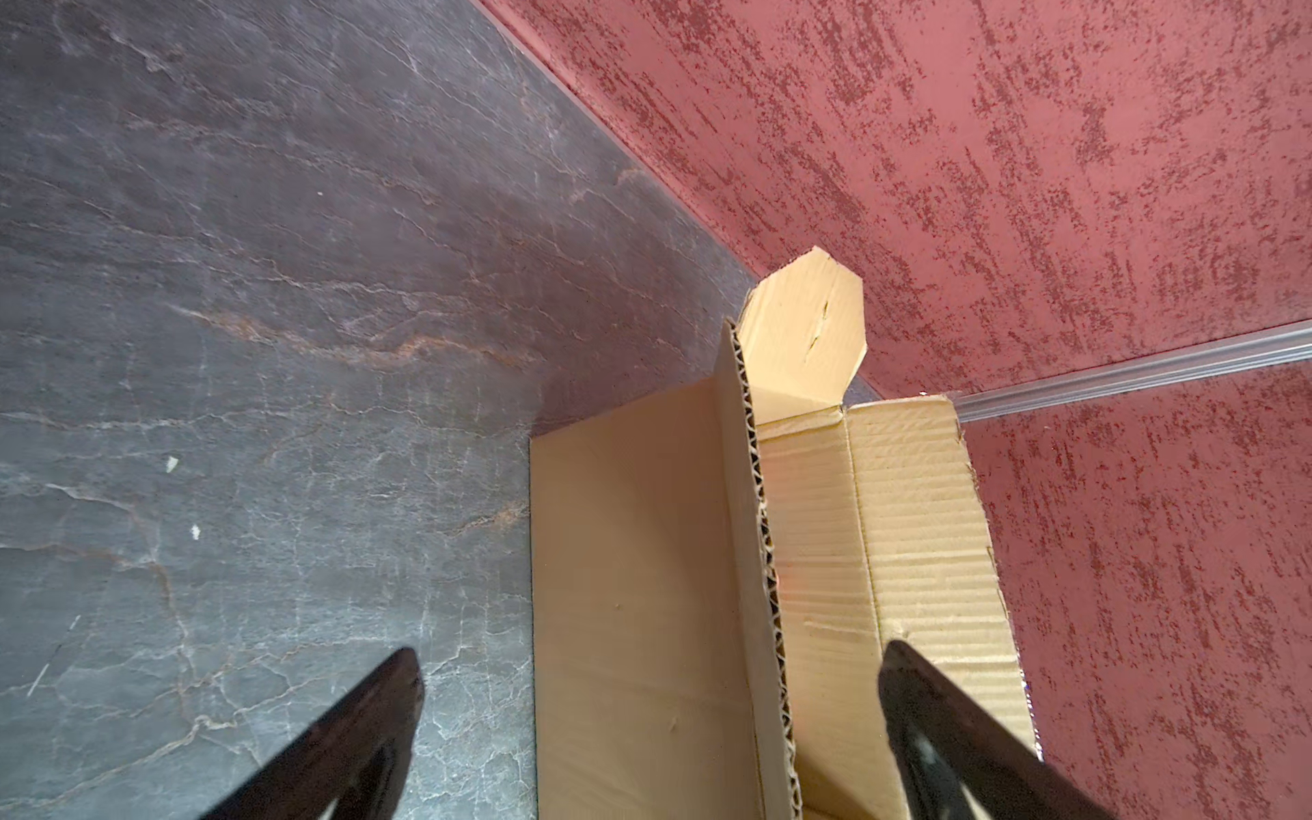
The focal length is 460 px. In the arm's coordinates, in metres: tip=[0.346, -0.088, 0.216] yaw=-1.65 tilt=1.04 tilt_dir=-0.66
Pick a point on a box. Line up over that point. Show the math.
Box: at (803, 568)
Going straight down, the gripper lands at: (370, 619)
Gap right in the picture: about 0.222 m
Gap up in the picture: about 0.024 m
Picture right, in the arm's axes = (cos(yaw), sin(yaw)) = (cos(-1.65), sin(-1.65)) = (-0.079, -0.997)
Picture up, in the arm's axes = (-sin(yaw), cos(yaw)) = (0.997, -0.079)
Move = gap right * picture right + gap up * picture up = 0.222 * (-0.079, -0.997) + 0.024 * (0.997, -0.079) = (0.006, -0.223) m
Goal = tip + move = (0.346, -0.088) + (0.006, -0.223) = (0.352, -0.311) m
Distance to move = sqrt(0.006^2 + (-0.223)^2) = 0.223 m
Lined up to begin with (within 0.02 m)? 0.223 >= 0.02, so no
